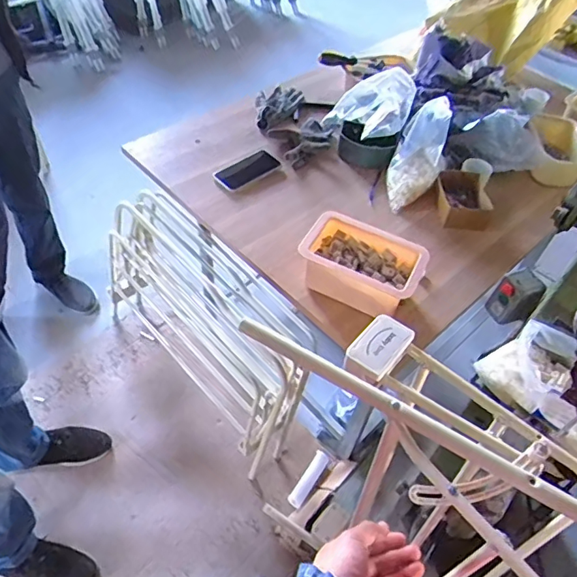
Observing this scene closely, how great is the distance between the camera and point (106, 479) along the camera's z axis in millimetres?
1383

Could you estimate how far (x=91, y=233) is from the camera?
170.4 centimetres

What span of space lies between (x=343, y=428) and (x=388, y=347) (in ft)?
2.765

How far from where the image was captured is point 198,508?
1.388 m

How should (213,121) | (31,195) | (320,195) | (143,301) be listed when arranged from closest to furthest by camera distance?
(320,195)
(213,121)
(31,195)
(143,301)

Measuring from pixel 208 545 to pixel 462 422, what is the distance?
3.270 ft

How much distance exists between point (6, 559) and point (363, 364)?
1.034 metres

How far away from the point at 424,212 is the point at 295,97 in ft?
1.533

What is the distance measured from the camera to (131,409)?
4.952 ft

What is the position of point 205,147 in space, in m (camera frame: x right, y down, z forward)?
(-0.192, -0.325, 1.194)

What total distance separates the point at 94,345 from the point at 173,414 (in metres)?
0.362

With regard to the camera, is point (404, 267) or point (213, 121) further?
point (213, 121)

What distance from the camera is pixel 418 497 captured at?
1.706 ft

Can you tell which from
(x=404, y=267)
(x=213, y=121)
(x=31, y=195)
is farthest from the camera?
(x=31, y=195)

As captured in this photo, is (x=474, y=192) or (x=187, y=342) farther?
(x=187, y=342)

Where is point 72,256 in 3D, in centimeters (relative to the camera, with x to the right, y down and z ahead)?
(-72.3, -10.6, 172.7)

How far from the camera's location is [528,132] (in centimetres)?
120.2

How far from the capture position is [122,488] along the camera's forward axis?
138.1 cm

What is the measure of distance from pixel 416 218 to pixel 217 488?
901 millimetres

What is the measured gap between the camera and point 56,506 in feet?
4.285

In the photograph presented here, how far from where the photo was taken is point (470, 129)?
3.934ft

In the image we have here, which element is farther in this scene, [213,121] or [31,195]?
[31,195]

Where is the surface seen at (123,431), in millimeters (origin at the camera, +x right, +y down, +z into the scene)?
(-471, 406, 1470)
